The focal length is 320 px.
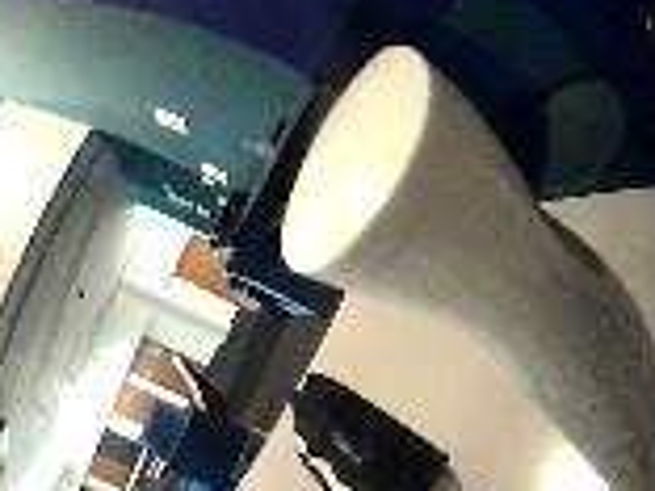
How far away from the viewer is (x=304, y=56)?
4.911ft

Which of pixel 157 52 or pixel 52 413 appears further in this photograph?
pixel 52 413

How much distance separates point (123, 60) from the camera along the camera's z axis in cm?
179.7

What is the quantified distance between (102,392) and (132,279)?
2.138 m

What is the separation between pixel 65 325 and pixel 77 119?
2.880 meters

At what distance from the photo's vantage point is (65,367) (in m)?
3.575

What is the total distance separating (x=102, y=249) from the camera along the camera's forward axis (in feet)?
13.333

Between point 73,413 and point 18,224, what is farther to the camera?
point 73,413

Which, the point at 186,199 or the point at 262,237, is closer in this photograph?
the point at 262,237

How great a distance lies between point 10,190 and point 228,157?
250.3 centimetres

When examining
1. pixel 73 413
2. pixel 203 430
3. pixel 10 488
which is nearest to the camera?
pixel 203 430

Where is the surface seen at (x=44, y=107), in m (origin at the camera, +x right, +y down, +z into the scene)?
(-2.883, -1.785, 2.539)

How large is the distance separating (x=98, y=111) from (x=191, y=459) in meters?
3.144

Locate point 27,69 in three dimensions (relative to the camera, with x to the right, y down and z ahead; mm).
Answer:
(-2421, -1834, 1891)

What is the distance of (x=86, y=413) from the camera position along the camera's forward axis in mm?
3744

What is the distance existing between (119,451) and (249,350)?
10.047 feet

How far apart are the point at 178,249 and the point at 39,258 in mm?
2820

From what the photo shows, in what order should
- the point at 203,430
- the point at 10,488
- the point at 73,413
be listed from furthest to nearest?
1. the point at 73,413
2. the point at 10,488
3. the point at 203,430

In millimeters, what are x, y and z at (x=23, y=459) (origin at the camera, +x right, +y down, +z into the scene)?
(-4389, 3065, 2494)

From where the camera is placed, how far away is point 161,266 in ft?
17.032

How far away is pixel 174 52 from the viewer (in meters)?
1.679

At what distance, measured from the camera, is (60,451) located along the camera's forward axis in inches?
128.92

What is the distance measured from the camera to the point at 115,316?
4588 mm
